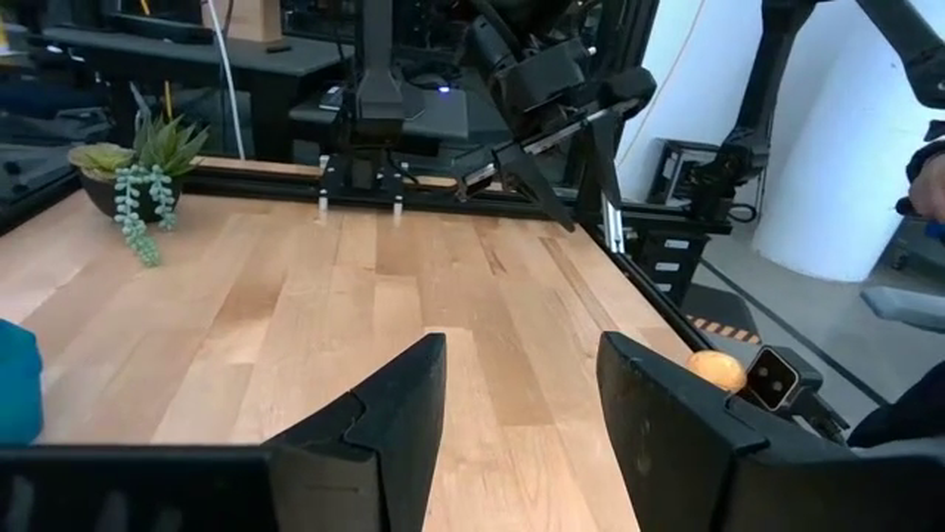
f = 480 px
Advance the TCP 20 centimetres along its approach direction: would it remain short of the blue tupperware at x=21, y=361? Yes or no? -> no
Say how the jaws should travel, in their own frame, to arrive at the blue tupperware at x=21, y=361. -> Move the gripper 0.270 metres left, 0.085 metres down and 0.139 metres forward.
